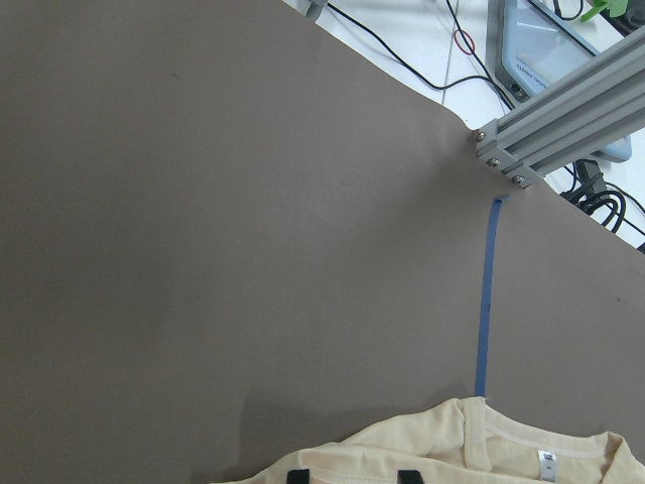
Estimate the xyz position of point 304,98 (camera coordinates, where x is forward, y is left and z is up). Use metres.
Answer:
(0.342, 0.013, 0.107)

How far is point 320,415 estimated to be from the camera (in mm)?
271

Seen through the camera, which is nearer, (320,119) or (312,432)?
(312,432)

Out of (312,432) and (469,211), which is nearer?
(312,432)

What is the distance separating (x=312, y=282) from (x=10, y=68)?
202 mm

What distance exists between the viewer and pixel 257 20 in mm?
343

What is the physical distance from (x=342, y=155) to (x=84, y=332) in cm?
20.5

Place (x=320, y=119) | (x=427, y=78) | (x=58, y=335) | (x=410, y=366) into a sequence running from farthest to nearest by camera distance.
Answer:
1. (x=427, y=78)
2. (x=320, y=119)
3. (x=410, y=366)
4. (x=58, y=335)

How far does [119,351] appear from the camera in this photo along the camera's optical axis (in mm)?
227

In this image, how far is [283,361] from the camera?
26.9 cm

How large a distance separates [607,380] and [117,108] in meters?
0.45

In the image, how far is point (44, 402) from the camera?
0.675ft

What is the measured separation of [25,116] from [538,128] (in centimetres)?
35.3

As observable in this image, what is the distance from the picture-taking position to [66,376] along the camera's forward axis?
8.38 inches

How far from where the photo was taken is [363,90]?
0.38 m

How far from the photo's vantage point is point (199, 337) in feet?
0.82

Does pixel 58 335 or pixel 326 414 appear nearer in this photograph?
pixel 58 335

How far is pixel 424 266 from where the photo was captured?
35.0cm

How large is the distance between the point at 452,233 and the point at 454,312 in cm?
6.5

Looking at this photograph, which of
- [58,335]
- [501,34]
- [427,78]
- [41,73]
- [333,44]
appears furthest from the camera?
[501,34]

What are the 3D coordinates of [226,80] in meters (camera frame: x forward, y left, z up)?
(0.311, 0.064, 0.109)

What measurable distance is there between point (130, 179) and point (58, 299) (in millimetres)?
74

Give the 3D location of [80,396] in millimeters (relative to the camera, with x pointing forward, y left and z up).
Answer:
(213, 111, -69)
